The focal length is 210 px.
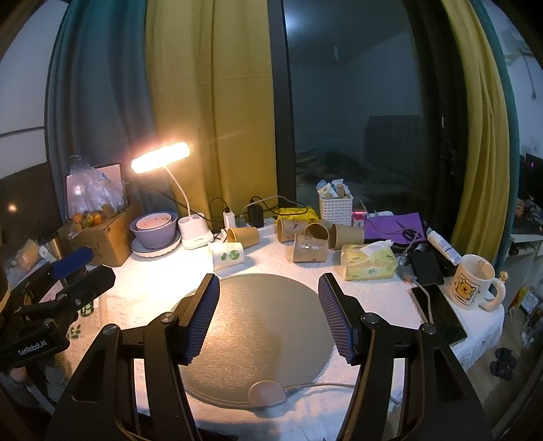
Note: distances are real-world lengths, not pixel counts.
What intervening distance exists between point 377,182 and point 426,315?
69.0 centimetres

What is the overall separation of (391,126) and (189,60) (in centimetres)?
83.1

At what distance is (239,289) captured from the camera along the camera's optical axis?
0.43m

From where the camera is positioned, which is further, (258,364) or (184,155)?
(184,155)

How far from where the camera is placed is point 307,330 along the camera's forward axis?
31.6 cm

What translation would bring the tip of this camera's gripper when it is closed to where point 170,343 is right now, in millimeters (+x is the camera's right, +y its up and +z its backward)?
(-38, -9, 67)

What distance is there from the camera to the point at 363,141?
74.4 centimetres

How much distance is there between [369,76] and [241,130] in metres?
0.60

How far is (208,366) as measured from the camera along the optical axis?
0.26 meters

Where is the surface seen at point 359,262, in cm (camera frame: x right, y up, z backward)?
(19.2, -8.6, -40.8)

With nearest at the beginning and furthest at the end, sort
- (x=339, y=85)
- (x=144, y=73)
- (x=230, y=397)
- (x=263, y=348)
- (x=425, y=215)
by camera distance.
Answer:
(x=230, y=397) → (x=263, y=348) → (x=144, y=73) → (x=339, y=85) → (x=425, y=215)

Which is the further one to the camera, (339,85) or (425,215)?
(425,215)

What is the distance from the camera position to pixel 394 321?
299 millimetres

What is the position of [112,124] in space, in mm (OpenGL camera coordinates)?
(-538, 336, -510)

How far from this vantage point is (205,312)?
0.301 ft

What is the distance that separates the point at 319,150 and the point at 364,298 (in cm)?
54.1

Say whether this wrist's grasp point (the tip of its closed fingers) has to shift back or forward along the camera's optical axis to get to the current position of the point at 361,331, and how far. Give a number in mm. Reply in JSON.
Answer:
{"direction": "back", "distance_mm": 60}

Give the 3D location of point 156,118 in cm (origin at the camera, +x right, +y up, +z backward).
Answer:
(-32.8, 30.3, -49.2)

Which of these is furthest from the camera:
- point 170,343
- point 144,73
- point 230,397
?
point 144,73

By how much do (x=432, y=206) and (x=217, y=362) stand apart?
3.905 feet

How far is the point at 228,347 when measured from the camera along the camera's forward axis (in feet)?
0.96

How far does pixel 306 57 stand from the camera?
0.56m

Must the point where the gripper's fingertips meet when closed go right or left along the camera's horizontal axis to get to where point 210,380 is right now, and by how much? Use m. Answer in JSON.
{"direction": "left", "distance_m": 0.087}

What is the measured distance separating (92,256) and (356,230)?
1.836 feet

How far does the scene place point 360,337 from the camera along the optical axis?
0.07 m

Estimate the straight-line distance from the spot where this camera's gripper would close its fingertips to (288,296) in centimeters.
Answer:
29.9

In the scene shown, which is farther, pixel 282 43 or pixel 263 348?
pixel 282 43
